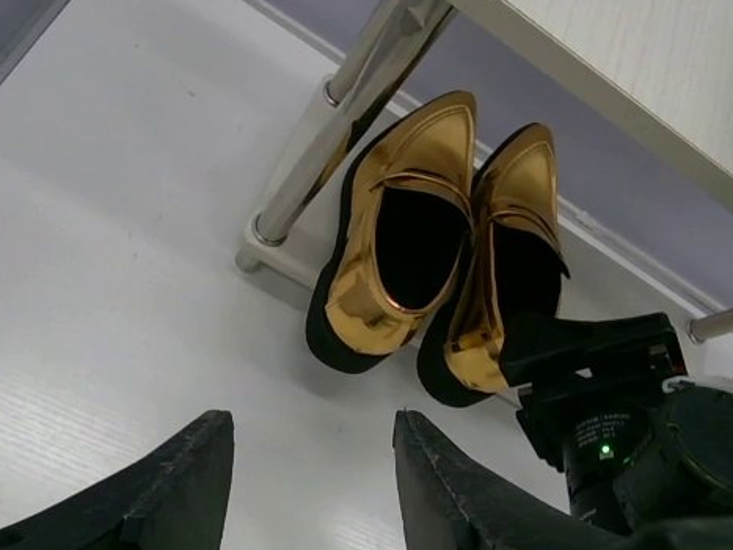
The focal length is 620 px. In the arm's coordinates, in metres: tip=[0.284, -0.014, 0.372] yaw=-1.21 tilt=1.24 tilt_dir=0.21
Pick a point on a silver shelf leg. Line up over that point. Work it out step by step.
Silver shelf leg: pixel (404, 25)
Going straight down, the gripper lands at: (143, 513)
Gap right in the picture ≈ 0.061 m
Gap up in the picture ≈ 0.194 m
Picture right, in the arm's axes = (cos(yaw), sin(yaw)) = (cos(-1.21), sin(-1.21)) = (0.353, -0.936)
Picture up, in the arm's axes = (-sin(yaw), cos(yaw)) = (0.936, 0.353)
Move = gap right × picture right + gap up × picture up = 0.061 × (0.353, -0.936) + 0.194 × (0.936, 0.353) = (0.203, 0.011) m
Target = tip + move = (0.284, -0.014) + (0.203, 0.011) = (0.487, -0.003) m
Length of the move = √(0.203² + 0.011²) = 0.203 m
Lined up before moving (within 0.02 m)? 0.203 ≥ 0.02, so no
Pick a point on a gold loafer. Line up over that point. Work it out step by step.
Gold loafer: pixel (390, 274)
Going straight down, the gripper lands at: (143, 513)
Gap right in the picture ≈ 0.132 m
Gap up in the picture ≈ 0.150 m
Picture right, in the arm's axes = (cos(yaw), sin(yaw)) = (cos(-1.21), sin(-1.21)) = (0.353, -0.936)
Picture up, in the arm's axes = (-sin(yaw), cos(yaw)) = (0.936, 0.353)
Move = gap right × picture right + gap up × picture up = 0.132 × (0.353, -0.936) + 0.150 × (0.936, 0.353) = (0.187, -0.071) m
Target = tip + move = (0.284, -0.014) + (0.187, -0.071) = (0.471, -0.085) m
Length of the move = √(0.187² + (-0.071)²) = 0.200 m
Lined up before moving (within 0.02 m)? 0.200 ≥ 0.02, so no
